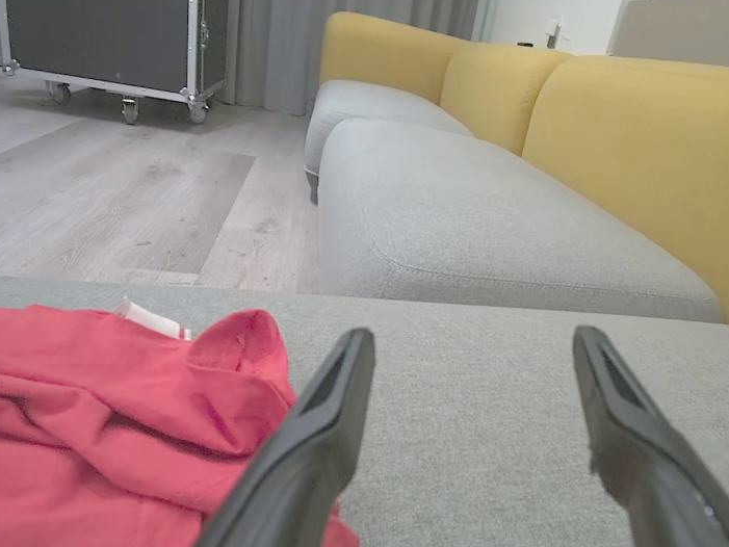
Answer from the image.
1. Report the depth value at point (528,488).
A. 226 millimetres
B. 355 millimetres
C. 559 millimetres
A
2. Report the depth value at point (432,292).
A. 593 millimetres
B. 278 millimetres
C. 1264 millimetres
A
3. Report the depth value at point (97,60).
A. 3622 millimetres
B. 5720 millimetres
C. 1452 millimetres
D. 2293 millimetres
D
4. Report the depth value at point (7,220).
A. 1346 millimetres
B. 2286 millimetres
A
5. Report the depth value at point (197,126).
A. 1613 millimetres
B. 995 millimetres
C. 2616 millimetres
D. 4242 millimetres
C
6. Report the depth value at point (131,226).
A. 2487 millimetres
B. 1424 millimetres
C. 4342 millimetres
B
